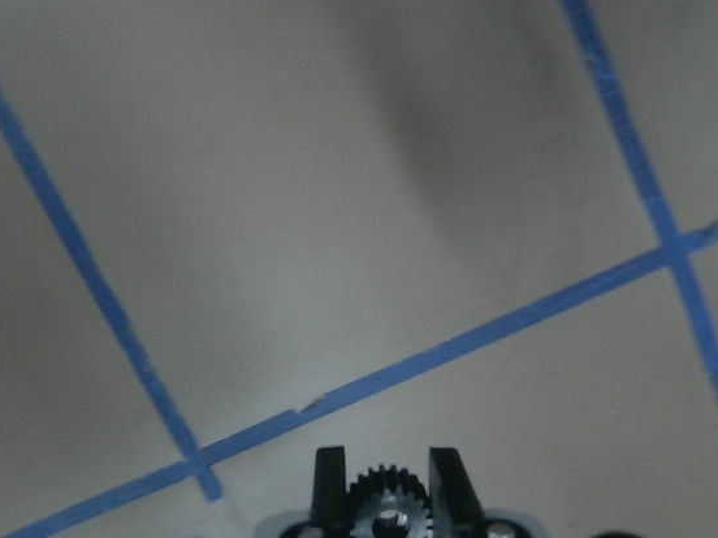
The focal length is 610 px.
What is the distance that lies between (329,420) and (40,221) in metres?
0.161

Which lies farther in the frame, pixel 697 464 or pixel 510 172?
pixel 697 464

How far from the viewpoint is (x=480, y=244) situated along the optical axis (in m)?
0.276

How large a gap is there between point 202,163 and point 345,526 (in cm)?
18.7

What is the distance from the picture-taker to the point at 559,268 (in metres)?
0.280

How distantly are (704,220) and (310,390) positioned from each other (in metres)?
0.197

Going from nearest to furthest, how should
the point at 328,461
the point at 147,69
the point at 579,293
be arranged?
1. the point at 328,461
2. the point at 147,69
3. the point at 579,293

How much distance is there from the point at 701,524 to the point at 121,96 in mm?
345

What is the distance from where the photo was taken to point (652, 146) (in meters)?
0.270

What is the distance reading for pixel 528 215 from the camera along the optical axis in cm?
27.4

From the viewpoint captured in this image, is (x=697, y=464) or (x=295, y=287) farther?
(x=697, y=464)

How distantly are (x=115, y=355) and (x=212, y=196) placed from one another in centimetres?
8.8

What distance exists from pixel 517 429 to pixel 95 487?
207 millimetres

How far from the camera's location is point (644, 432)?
0.972ft

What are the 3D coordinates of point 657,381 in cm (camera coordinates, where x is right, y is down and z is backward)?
(14.2, 5.4, -29.2)

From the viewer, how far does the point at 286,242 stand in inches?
10.74

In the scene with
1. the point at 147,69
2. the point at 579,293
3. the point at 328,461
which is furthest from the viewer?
the point at 579,293

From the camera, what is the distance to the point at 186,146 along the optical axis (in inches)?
10.36

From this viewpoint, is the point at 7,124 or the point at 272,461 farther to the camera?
the point at 272,461

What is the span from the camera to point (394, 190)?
27.0 centimetres

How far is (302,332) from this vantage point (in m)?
0.281

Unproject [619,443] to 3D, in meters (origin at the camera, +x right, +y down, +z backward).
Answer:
(0.126, 0.085, -0.297)

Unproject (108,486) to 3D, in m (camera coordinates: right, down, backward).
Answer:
(-0.122, 0.107, -0.293)
